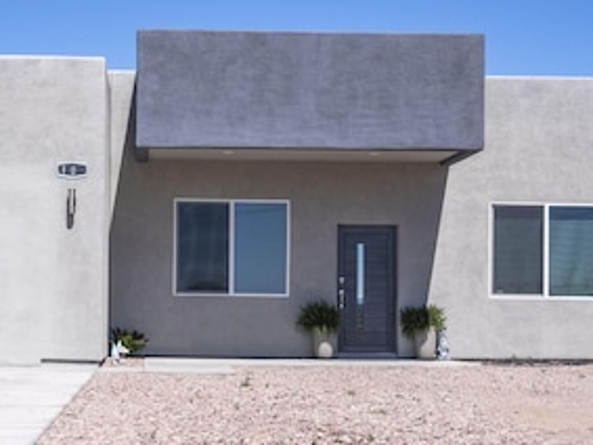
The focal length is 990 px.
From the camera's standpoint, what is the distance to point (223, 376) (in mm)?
11945

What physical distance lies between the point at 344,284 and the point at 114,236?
3585 millimetres

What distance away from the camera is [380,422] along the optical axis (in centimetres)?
806

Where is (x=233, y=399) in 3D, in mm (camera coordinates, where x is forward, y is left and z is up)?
(9427, 601, -1698)

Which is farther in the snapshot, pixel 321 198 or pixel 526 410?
pixel 321 198

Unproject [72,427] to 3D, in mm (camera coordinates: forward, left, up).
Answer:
(7440, 1722, -1569)

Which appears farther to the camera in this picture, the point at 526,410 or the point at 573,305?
the point at 573,305

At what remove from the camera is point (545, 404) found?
10021 mm

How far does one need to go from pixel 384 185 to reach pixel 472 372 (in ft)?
11.1

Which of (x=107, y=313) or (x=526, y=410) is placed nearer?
(x=526, y=410)

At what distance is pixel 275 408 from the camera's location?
8801mm

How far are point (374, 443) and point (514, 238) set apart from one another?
9.19 meters

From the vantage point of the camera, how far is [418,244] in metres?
15.4

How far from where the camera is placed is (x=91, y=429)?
7407mm

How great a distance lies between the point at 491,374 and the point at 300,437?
637 cm

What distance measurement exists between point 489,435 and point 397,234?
7880 mm

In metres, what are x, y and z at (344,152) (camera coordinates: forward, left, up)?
(14.15, -0.66, 0.97)

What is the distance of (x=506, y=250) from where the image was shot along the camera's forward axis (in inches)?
615

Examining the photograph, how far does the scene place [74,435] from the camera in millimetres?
7080

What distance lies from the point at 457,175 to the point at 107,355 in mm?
5970

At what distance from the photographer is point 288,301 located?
15.0 metres
